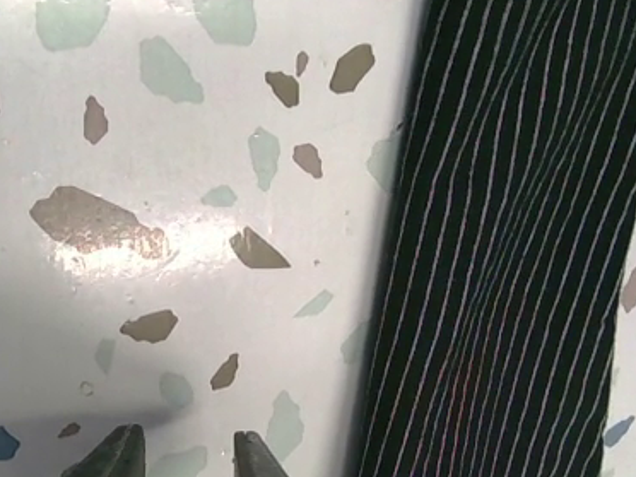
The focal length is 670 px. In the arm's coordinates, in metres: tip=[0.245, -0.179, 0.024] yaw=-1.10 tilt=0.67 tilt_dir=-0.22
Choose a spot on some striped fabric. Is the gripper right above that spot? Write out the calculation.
Striped fabric: pixel (558, 14)
Spot straight below the gripper: (160, 413)
Offset right in the image: about 0.111 m
Offset up in the image: about 0.094 m
Image right, in the arm's axes = (cos(yaw), sin(yaw)) = (cos(-1.10), sin(-1.10)) = (0.454, -0.891)
Image up, in the arm's axes = (-sin(yaw), cos(yaw)) = (0.891, 0.454)
Move = offset right * image right + offset up * image up = 0.111 * (0.454, -0.891) + 0.094 * (0.891, 0.454) = (0.134, -0.056) m
Goal = tip + move = (0.245, -0.179) + (0.134, -0.056) = (0.379, -0.235) m
Distance to move = sqrt(0.134^2 + (-0.056)^2) = 0.145 m
Lined up (within 0.02 m)? 0.145 >= 0.02, so no
